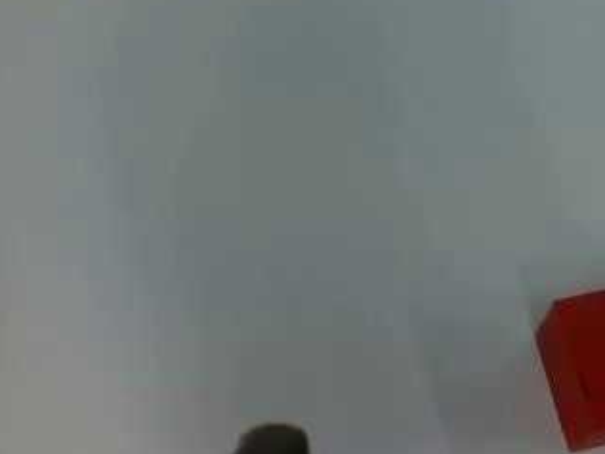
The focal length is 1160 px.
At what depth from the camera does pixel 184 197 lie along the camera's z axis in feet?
1.63

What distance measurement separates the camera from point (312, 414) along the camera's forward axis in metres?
0.46

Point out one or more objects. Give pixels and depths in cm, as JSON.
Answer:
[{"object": "table", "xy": [327, 82], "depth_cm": 51.1}]

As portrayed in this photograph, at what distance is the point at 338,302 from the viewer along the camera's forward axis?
475 mm

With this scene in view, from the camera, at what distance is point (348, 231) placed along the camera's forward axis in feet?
1.59

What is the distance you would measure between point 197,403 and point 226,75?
147 millimetres

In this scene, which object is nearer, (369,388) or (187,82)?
(369,388)

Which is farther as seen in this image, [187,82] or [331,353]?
[187,82]

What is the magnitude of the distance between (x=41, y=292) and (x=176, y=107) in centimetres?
9.8

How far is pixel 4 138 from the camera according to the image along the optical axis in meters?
0.51

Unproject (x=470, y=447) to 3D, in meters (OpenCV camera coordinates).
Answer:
(0.065, 0.085, 0.451)

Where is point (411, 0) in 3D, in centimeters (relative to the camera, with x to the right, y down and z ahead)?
(4.9, -10.3, 52.4)

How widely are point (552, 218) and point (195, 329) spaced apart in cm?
15.5

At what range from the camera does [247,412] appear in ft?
1.51

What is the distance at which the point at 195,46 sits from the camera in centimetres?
52.2

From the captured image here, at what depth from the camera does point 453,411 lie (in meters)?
0.46

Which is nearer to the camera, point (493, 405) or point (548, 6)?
point (493, 405)

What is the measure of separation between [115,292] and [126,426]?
5.5 cm
